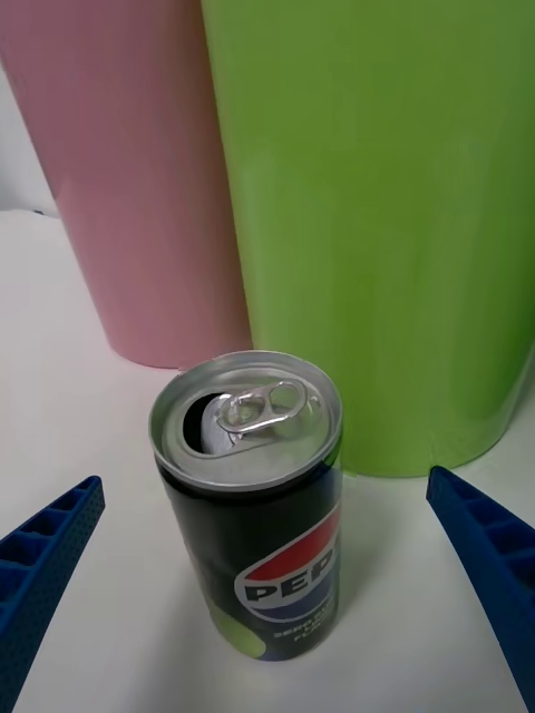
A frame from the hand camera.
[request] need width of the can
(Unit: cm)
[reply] 4.7 centimeters
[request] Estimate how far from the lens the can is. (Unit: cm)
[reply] 10.2 centimeters
